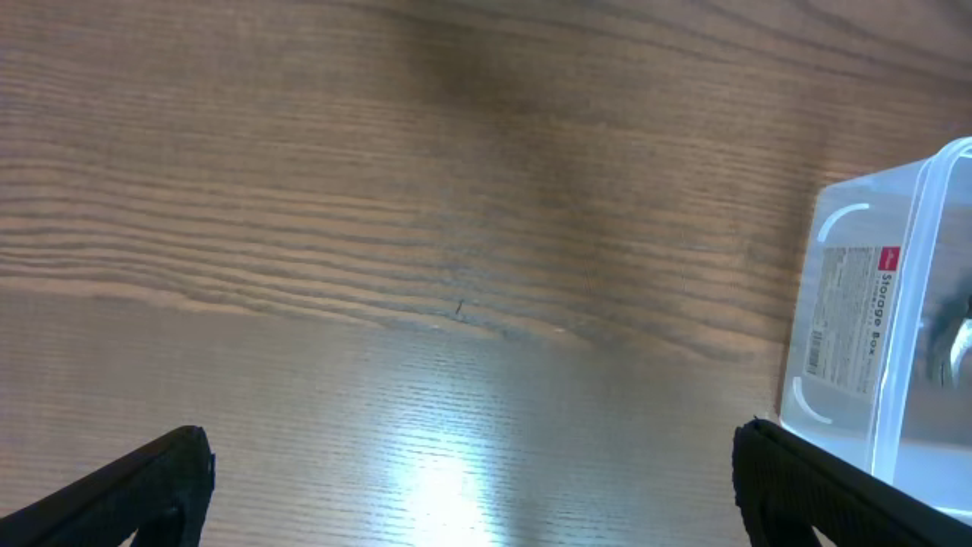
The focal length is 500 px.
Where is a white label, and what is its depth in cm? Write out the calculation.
Location: (858, 274)
Edges: (838, 388), (863, 248)
Size in pixels = sqrt((863 - 838)^2 + (388 - 248)^2) = 142 px
Actual size: about 7.5 cm
Distance = focal length * actual size / size in pixels = 500 * 7.5 / 142 = 26.4 cm
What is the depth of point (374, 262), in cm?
31.6
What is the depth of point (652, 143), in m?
0.315
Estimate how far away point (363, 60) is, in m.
0.308
